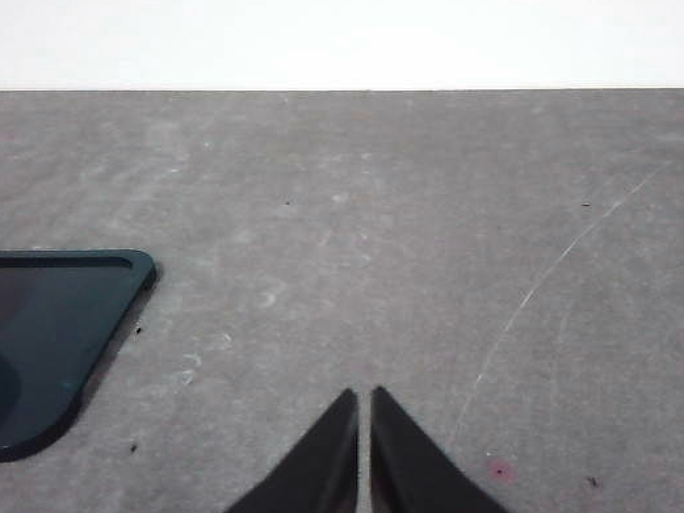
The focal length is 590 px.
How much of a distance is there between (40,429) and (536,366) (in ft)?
0.77

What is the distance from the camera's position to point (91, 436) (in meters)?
0.27

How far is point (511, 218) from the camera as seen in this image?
0.43m

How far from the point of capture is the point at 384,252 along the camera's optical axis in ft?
1.29

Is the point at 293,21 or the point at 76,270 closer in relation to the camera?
the point at 76,270

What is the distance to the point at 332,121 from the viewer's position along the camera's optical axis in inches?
24.11

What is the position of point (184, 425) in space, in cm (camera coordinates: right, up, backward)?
(-7.2, -7.8, -27.4)

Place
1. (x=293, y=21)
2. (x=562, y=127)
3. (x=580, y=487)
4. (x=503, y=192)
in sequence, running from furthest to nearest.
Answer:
(x=293, y=21), (x=562, y=127), (x=503, y=192), (x=580, y=487)

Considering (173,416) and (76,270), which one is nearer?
(173,416)

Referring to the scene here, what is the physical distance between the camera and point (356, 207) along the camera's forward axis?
451 millimetres

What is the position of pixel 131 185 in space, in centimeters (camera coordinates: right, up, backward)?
(-17.2, 5.8, -49.5)

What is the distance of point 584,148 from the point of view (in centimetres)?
53.2

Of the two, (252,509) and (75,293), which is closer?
(252,509)

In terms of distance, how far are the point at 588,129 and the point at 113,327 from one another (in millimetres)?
469

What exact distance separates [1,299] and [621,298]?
36.5 cm

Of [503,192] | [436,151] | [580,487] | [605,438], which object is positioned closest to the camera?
[580,487]

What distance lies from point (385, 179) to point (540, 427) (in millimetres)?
272

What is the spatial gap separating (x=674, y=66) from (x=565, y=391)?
20.76 inches

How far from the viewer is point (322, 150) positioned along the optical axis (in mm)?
547

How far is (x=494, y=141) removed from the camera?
55.4cm

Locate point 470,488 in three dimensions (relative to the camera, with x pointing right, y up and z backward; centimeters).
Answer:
(1.8, -3.2, -8.1)

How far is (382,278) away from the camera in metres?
0.37

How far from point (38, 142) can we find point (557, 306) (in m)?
0.50
